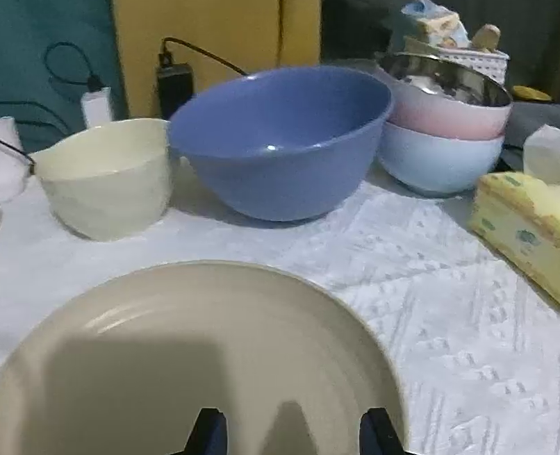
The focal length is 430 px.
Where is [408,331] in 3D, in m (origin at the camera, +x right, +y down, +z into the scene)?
(0.074, 0.058, 0.234)

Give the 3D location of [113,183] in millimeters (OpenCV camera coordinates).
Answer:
(-113, -33, 279)

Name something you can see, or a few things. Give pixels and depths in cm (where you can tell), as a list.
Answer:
- white embossed cloth [492,340]: 22.4 cm
- yellow tissue box [555,235]: 23.5 cm
- beige round plate [186,409]

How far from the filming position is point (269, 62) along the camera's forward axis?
1.599 feet

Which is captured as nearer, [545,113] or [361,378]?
[361,378]

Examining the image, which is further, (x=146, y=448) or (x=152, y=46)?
(x=152, y=46)

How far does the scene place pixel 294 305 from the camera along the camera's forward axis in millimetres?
217

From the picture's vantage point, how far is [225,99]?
360 millimetres

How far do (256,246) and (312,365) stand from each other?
126 mm

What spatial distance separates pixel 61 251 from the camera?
31.4 centimetres

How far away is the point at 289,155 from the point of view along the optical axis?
24.7cm

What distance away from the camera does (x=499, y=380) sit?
0.655ft

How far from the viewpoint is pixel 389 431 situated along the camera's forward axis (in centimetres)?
9.3

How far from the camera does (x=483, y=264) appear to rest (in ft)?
0.929

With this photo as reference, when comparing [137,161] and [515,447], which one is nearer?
[515,447]

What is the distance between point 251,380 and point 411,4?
1.539 ft

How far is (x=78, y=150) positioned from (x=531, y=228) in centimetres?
36.4

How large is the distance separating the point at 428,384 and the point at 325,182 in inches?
5.59
